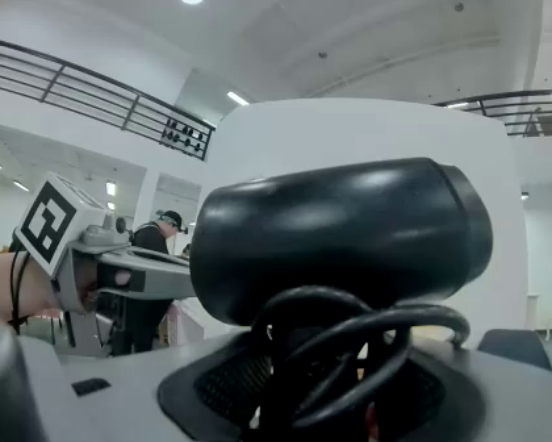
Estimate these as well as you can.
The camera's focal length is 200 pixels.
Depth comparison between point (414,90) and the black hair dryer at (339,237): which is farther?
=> point (414,90)
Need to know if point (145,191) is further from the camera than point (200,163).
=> no
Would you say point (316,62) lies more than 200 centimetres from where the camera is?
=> yes
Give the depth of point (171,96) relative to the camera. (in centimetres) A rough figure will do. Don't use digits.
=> three hundred fifty-three centimetres
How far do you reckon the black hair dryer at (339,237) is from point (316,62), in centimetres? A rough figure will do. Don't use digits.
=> five hundred thirty-eight centimetres
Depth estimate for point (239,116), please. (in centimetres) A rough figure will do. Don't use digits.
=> three hundred five centimetres
